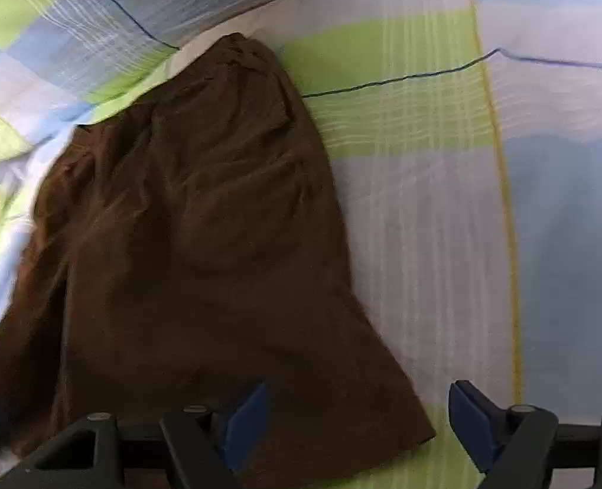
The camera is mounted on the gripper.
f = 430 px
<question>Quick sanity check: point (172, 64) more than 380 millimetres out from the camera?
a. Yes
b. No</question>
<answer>a. Yes</answer>
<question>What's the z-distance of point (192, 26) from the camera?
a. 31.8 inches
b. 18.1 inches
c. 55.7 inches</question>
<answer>b. 18.1 inches</answer>
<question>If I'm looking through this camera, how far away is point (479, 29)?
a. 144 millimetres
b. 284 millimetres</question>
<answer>b. 284 millimetres</answer>
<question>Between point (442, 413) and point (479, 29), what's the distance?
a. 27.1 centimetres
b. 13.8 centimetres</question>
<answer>a. 27.1 centimetres</answer>
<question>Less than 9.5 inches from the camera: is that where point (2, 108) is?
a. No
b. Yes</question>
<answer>a. No</answer>
